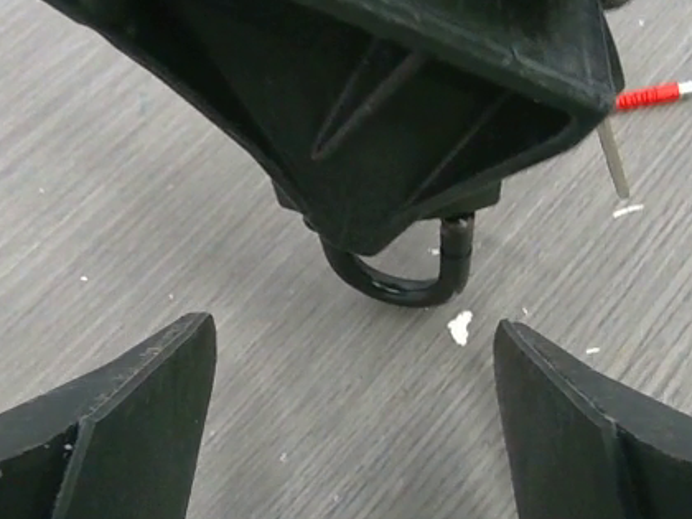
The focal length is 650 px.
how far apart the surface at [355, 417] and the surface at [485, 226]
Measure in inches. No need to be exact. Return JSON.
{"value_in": 3}
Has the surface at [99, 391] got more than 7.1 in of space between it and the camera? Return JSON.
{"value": false}
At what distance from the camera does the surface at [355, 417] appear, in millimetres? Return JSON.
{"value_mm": 183}
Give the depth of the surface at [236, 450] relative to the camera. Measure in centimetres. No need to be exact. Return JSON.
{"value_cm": 19}
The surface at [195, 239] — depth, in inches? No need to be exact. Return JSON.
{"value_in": 9}
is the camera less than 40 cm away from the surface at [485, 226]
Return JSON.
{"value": true}
